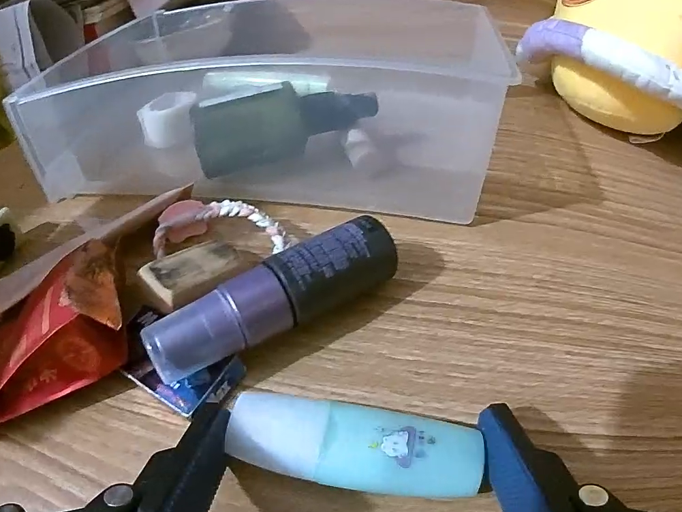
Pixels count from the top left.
i need the depth for the white tape roll @ (x=164, y=118)
Use inches.
6.4
The purple bottle — how wide is it in reality? Use inches.
0.9
If I'm looking through this camera, how far away is the purple bottle? Use inches.
5.4
